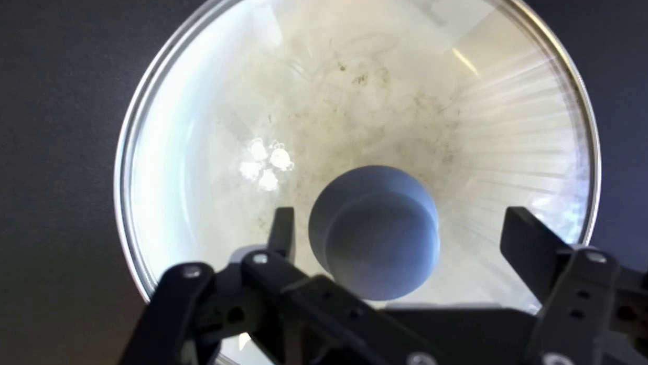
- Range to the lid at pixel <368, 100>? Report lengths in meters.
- 0.274m.
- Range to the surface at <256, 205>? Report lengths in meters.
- 0.289m.
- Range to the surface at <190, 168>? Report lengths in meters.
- 0.258m.
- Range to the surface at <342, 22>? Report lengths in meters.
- 0.256m.
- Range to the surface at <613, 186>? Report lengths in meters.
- 0.303m.
